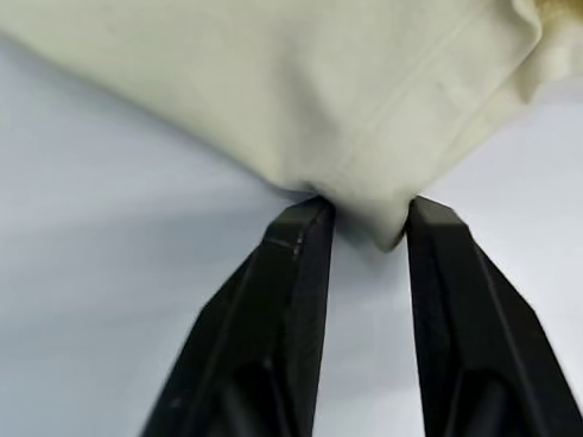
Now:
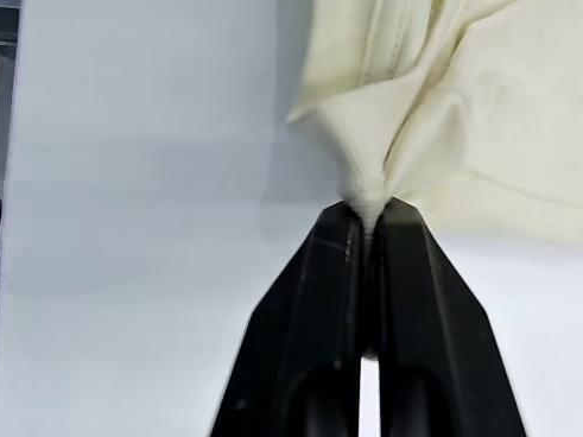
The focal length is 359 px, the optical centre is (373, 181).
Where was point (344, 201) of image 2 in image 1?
on the gripper
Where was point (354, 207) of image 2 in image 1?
on the gripper
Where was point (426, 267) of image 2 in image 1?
on the gripper
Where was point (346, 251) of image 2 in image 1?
on the gripper
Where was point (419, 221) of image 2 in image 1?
on the gripper
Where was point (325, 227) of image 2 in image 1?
on the gripper
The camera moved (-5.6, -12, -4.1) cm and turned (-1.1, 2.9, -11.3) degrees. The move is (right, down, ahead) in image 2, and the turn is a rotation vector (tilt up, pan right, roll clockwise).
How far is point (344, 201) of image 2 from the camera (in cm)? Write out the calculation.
Match in image 1: it moves with the camera, so can't triangulate
Depth ≈ 8.2 cm
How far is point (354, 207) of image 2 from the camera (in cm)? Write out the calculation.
Match in image 1: it moves with the camera, so can't triangulate
Depth ≈ 8.0 cm
